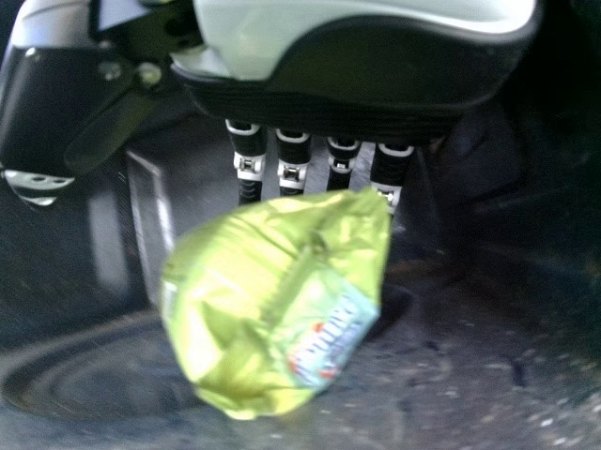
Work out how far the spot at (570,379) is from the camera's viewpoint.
4.7 centimeters

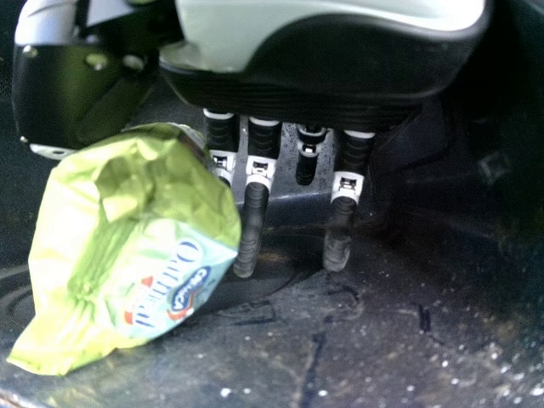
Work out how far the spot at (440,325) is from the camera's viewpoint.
5.6 centimeters

